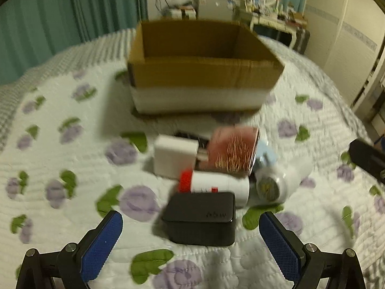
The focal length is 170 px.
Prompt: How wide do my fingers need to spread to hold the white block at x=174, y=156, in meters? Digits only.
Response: 0.051

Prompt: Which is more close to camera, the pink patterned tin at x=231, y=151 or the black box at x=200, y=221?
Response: black box

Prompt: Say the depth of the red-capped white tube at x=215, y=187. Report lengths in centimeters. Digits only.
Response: 17.3

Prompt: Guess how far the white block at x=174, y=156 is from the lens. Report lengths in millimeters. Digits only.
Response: 194

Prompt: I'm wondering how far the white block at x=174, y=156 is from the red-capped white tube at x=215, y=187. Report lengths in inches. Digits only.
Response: 2.4

